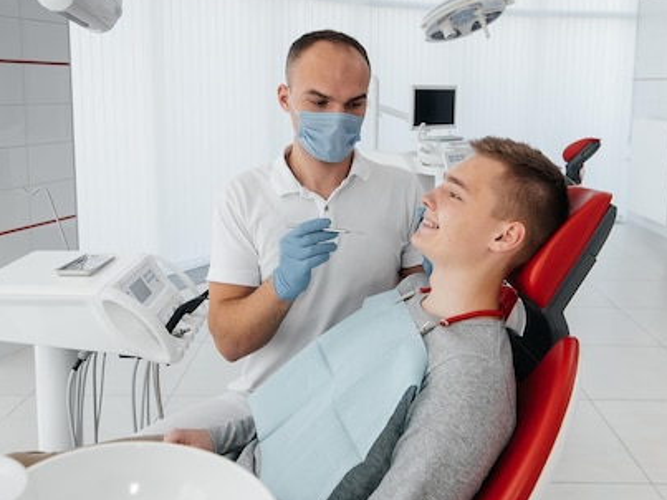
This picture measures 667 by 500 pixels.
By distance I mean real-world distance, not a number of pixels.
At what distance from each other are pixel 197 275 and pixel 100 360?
5.41 feet

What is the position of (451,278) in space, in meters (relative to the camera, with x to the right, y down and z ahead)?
(0.21, 0.05, 1.30)

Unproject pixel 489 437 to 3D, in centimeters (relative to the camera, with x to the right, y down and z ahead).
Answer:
(22, 27, 107)

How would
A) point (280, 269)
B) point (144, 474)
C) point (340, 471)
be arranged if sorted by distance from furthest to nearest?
point (280, 269), point (340, 471), point (144, 474)

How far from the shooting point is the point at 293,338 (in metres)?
1.61

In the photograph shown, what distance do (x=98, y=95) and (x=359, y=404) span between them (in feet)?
10.7

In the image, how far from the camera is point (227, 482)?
0.59 meters

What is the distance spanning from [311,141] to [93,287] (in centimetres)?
56

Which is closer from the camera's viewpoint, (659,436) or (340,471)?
(340,471)

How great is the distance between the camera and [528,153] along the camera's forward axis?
1327mm

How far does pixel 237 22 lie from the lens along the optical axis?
197 inches

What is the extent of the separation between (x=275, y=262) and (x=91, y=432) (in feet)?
4.41

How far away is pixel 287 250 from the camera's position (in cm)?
139

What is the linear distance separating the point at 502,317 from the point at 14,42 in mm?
2670

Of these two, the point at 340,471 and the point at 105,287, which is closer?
the point at 340,471

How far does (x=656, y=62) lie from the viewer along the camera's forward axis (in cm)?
629

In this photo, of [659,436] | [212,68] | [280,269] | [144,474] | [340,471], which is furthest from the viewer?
[212,68]

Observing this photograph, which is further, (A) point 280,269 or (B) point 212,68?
(B) point 212,68

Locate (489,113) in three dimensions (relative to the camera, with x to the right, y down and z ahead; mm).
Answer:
(1424, -1260, 6662)

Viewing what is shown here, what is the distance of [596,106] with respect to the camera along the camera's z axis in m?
6.90

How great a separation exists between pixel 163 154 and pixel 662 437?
3220mm

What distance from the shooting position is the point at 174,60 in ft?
14.8

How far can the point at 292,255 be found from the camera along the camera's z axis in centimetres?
139
